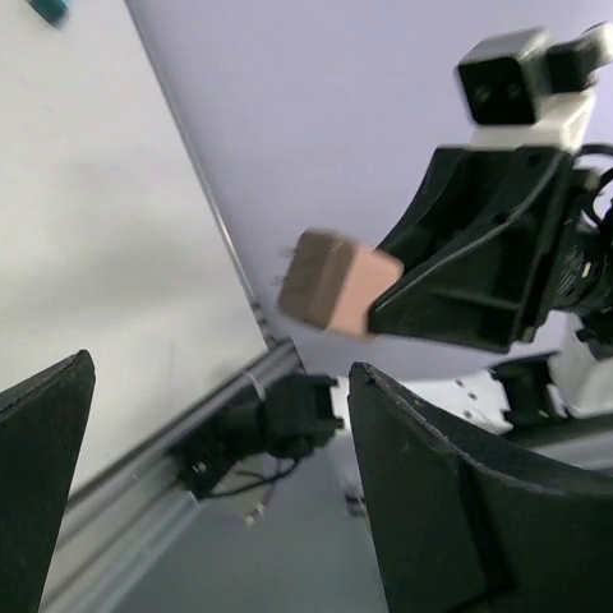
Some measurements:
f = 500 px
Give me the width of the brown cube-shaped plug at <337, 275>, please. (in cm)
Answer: The brown cube-shaped plug at <337, 275>: about 4.0 centimetres.
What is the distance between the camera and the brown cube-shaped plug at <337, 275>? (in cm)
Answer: About 20.7 centimetres from the camera.
